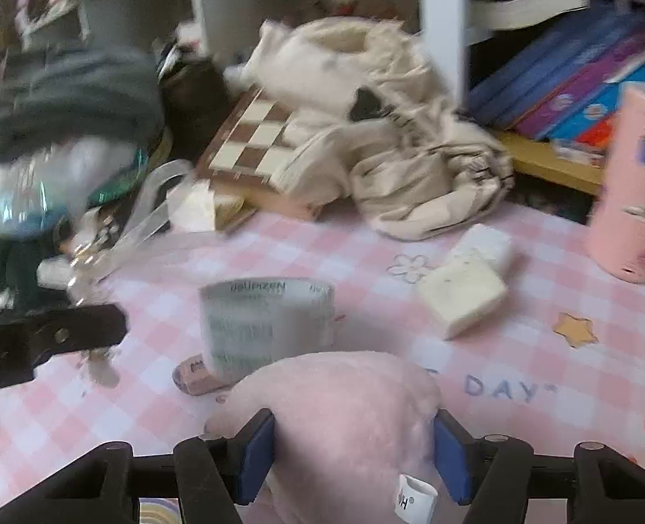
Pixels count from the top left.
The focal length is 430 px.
The spot at pixel (602, 336) and the spot at pixel (447, 102): how much farther off is the second one? Use a full sentence.
Behind the spot at pixel (602, 336), at a greater camera distance, sits the spot at pixel (447, 102), by 130 mm.
From where this photo was taken, how far away is the spot at pixel (207, 225)? Use a full sentence.
The spot at pixel (207, 225) sits 413 mm from the camera.
Tell me the distance between the spot at pixel (456, 467) and the spot at pixel (602, 336). Use a full sentence.
The 3D distance between the spot at pixel (456, 467) and the spot at pixel (602, 336) comes to 255 mm.
I'd like to know the distance between the spot at pixel (331, 117) and the spot at pixel (447, 102). Use a full sentence.
Between the spot at pixel (331, 117) and the spot at pixel (447, 102), the distance is 121 mm.
I need to know if the spot at pixel (456, 467) is closer than 200 mm to the camera. Yes or no?
Yes.
